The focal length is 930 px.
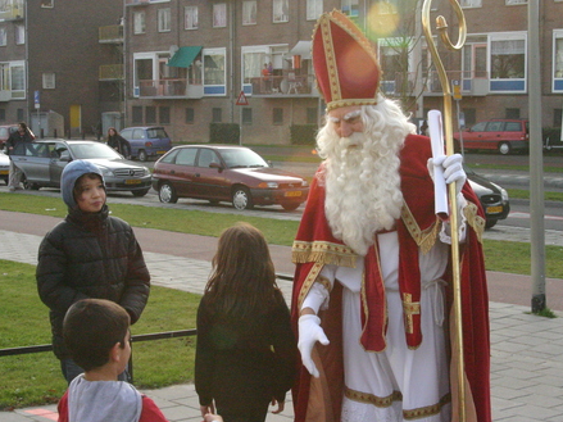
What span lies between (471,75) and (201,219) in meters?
31.5

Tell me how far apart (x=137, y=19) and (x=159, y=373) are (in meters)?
58.6

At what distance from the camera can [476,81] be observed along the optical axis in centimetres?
4722

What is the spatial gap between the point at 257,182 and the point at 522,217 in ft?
20.1

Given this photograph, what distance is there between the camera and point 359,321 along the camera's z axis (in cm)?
396

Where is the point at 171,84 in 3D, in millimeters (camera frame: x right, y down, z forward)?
(-7188, -8271, 60587)

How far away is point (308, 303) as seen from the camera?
3944 mm

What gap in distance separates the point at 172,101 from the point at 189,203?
3892 centimetres

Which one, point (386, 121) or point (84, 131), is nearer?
point (386, 121)

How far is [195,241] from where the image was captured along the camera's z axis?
52.0 ft

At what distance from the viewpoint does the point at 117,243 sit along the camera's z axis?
500 cm

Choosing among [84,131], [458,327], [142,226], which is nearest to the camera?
[458,327]

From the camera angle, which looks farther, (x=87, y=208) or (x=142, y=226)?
(x=142, y=226)

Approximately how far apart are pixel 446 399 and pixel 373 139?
1170mm

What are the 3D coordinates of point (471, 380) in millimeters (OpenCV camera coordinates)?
(813, 725, 3964)

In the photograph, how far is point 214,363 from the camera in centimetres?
445

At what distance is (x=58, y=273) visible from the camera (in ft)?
15.8

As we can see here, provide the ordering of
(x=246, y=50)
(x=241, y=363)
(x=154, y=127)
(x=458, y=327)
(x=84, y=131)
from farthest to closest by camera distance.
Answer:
(x=84, y=131) → (x=246, y=50) → (x=154, y=127) → (x=241, y=363) → (x=458, y=327)

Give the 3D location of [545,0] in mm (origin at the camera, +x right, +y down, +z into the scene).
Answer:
(12598, -10027, 44434)

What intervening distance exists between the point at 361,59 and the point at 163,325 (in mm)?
5243

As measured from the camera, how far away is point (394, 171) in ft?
13.2

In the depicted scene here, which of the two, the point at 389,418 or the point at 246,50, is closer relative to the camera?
the point at 389,418

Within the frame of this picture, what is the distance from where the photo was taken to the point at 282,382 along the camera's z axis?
176 inches
